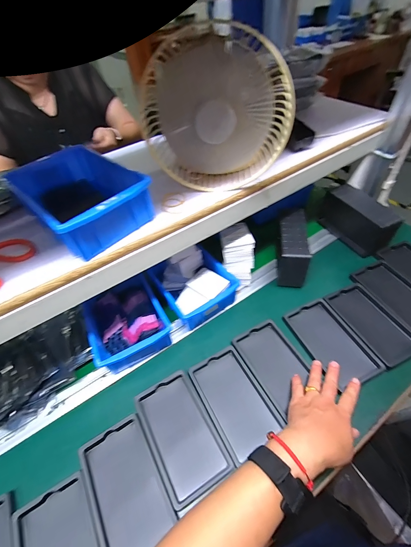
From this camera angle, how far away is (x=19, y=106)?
73.2 centimetres

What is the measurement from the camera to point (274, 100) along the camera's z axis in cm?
34.5

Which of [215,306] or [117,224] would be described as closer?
[117,224]

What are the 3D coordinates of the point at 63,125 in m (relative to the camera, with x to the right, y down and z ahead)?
(-0.438, -0.456, 0.789)

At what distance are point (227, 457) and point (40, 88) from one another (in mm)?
1009

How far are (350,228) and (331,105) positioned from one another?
0.296 meters

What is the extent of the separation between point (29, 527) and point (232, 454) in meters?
0.279

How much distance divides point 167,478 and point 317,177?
58.8cm

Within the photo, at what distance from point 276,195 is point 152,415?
0.426 metres

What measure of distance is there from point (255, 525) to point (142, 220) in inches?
14.48

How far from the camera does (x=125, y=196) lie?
314mm

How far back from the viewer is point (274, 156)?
1.234 feet

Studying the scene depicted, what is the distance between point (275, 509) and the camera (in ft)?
0.860

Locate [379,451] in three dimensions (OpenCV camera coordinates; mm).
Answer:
(489, 501, 718)

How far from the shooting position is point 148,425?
394mm

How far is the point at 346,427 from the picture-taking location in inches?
13.23

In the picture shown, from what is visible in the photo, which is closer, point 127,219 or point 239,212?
point 127,219

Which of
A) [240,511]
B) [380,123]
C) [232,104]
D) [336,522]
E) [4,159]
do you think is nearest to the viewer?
[240,511]

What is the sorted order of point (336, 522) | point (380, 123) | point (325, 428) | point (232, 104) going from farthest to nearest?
point (380, 123) > point (336, 522) > point (232, 104) > point (325, 428)

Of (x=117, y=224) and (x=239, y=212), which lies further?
(x=239, y=212)

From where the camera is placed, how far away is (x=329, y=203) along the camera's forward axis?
2.029 feet

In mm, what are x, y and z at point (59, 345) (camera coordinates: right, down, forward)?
(-280, 137, 489)

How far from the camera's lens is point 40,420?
424 mm
